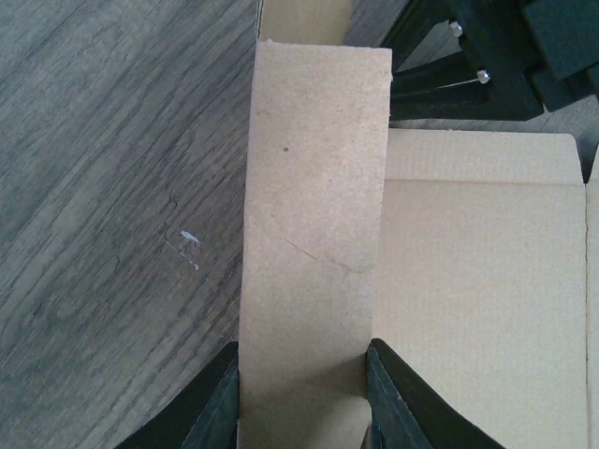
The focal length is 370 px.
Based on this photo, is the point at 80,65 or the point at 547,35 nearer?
the point at 547,35

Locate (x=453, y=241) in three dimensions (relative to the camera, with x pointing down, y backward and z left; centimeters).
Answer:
(0.8, -20.8, -8.6)

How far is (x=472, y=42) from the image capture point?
0.417 ft

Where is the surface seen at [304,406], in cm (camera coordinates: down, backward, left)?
(3.9, -7.9, 0.0)

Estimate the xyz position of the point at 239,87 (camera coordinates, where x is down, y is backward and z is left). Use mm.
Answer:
(-81, -212, 37)

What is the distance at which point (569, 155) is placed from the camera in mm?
211

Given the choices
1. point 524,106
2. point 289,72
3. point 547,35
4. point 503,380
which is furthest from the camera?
point 503,380

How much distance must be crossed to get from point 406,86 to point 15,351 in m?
0.255

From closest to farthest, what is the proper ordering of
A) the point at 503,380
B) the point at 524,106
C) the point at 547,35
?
the point at 547,35, the point at 524,106, the point at 503,380

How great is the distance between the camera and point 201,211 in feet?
0.682

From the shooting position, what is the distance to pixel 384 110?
0.260ft

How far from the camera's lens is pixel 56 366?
203 millimetres

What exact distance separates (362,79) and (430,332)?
6.45 inches

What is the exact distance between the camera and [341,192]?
0.260 feet

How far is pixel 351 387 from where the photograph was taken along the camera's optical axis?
80 mm

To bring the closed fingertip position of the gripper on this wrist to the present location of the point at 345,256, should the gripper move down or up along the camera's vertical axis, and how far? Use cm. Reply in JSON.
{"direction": "up", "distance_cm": 2.8}

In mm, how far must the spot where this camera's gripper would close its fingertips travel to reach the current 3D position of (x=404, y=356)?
126

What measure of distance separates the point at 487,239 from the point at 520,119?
0.288 ft

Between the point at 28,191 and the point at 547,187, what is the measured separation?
0.299 metres

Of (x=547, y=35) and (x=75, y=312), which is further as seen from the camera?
(x=75, y=312)

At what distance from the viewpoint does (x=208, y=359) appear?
20.4 centimetres

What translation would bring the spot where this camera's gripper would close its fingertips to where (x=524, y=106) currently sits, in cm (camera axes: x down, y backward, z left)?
(-8.0, -3.9, -8.1)

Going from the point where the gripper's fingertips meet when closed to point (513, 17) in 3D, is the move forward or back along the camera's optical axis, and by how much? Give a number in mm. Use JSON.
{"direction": "forward", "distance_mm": 22}

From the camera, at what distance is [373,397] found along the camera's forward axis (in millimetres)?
82

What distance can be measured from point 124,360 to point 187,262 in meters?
0.065

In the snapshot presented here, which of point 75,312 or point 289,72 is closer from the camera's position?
point 289,72

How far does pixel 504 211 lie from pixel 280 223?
0.586 feet
